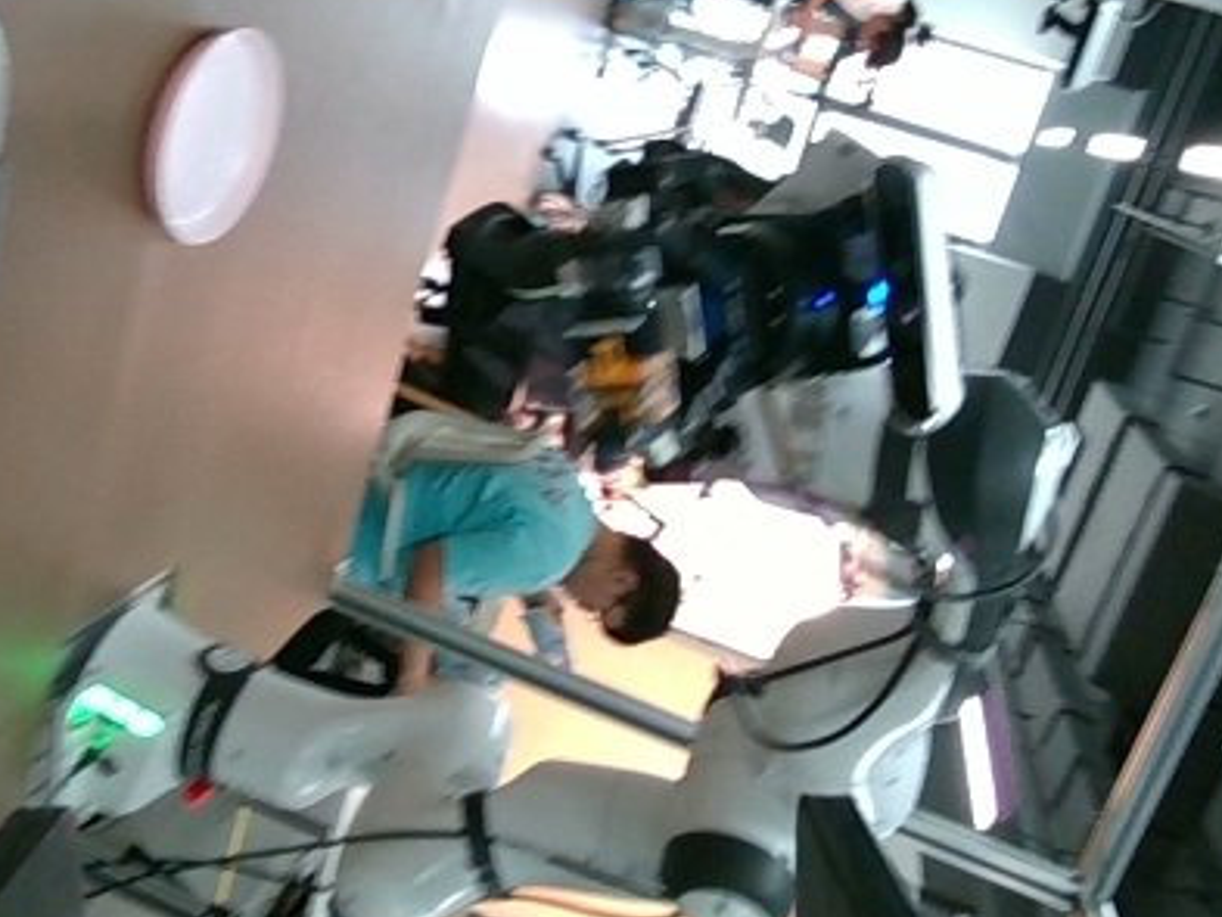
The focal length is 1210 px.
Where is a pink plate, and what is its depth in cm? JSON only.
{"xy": [212, 135], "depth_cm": 100.8}
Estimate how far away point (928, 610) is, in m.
0.81
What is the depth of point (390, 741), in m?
1.06
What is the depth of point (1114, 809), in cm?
165.4
